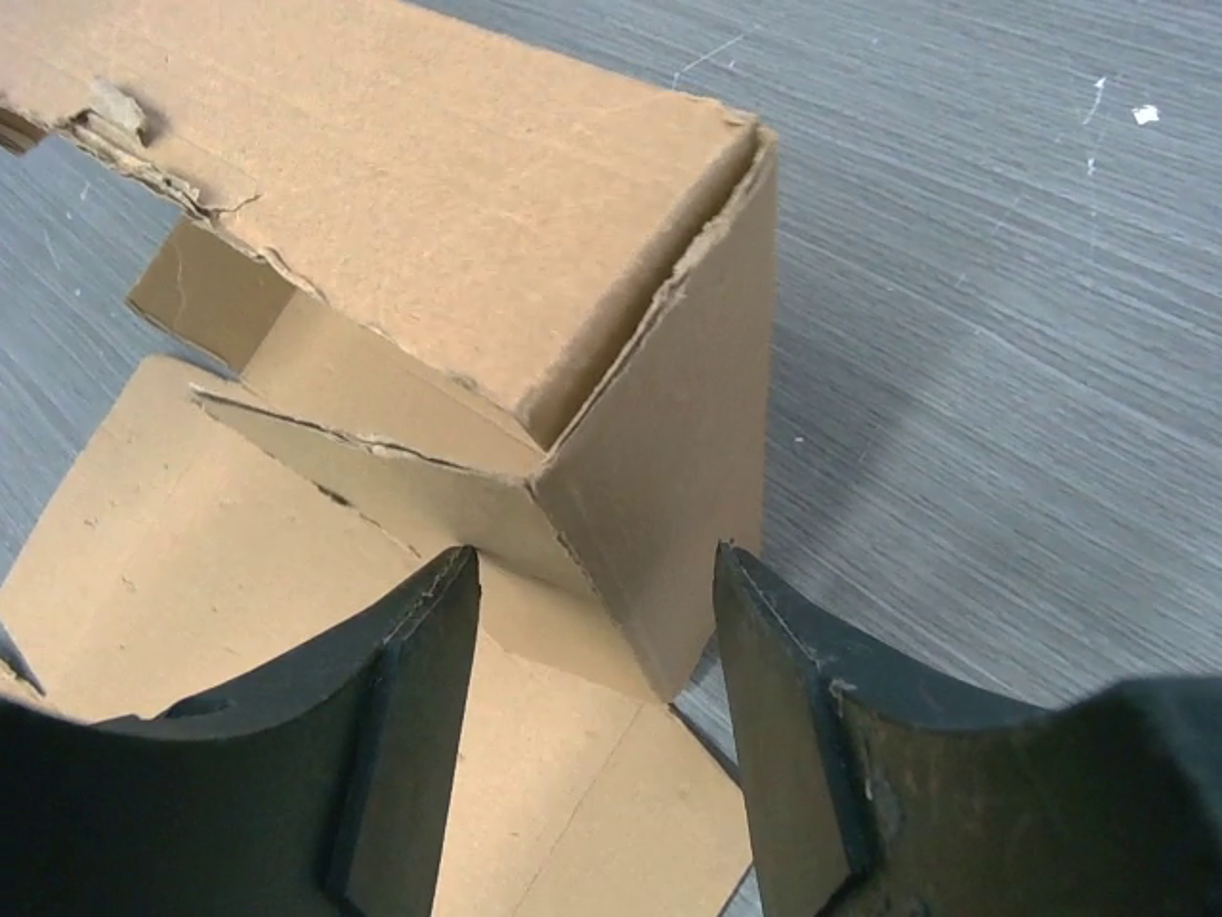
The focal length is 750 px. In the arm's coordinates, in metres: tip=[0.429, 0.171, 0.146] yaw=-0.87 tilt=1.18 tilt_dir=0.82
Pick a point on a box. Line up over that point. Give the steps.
Box: at (468, 256)
Spot straight below the gripper: (589, 557)
Gap right in the image ≈ -0.001 m
Gap up in the image ≈ 0.035 m
Image right, in the arm's axes = (cos(yaw), sin(yaw)) = (cos(-0.87), sin(-0.87)) = (0.645, -0.764)
Image up, in the arm's axes = (-sin(yaw), cos(yaw)) = (0.764, 0.645)
Move = gap right · image right + gap up · image up = -0.001 · (0.645, -0.764) + 0.035 · (0.764, 0.645) = (0.026, 0.023) m
New position = tip + move = (0.429, 0.171) + (0.026, 0.023) = (0.455, 0.194) m
Length of the move = √(0.026² + 0.023²) = 0.035 m
Lined up before moving (within 0.02 m)? 0.035 ≥ 0.02, so no
